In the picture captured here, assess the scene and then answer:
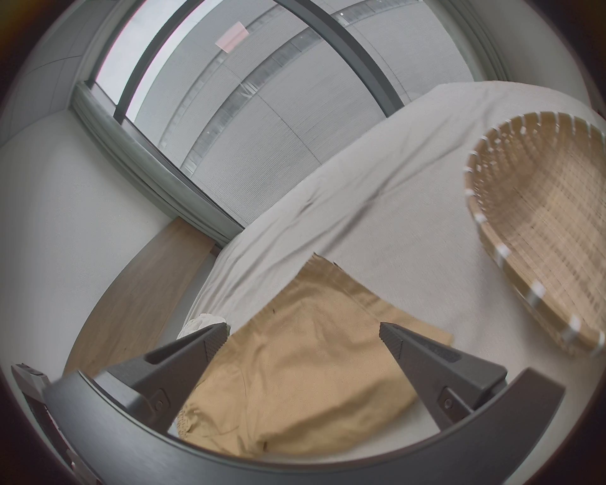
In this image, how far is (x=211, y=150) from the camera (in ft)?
3.231

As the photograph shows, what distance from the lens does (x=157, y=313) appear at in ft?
2.257

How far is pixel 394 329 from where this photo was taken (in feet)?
0.246

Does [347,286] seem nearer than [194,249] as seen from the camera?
Yes

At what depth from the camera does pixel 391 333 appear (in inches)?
2.95

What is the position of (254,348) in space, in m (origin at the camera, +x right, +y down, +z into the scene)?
(-0.087, 0.194, 0.266)

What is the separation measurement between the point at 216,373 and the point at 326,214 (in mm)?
442

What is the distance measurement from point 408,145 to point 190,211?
1.337 meters

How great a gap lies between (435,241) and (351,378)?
0.185 m

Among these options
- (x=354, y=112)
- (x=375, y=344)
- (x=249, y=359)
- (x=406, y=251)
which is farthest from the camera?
(x=354, y=112)

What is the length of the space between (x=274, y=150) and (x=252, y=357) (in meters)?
1.101

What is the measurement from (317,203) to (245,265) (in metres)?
0.353

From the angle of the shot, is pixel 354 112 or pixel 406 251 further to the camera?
pixel 354 112

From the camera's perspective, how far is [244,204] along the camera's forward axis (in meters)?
1.199

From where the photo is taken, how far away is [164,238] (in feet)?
3.134

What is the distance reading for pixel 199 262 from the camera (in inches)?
42.43

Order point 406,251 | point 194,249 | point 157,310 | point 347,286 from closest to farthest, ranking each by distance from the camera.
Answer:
1. point 406,251
2. point 347,286
3. point 157,310
4. point 194,249

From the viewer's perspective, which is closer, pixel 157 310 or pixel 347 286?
pixel 347 286

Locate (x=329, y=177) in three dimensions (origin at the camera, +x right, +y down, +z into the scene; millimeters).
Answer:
(111, -261, 617)

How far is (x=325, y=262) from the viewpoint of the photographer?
26.6 centimetres

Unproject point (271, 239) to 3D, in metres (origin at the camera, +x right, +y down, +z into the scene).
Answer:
(-0.111, -0.014, 0.587)

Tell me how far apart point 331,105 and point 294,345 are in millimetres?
1182

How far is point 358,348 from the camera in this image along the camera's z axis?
153 mm
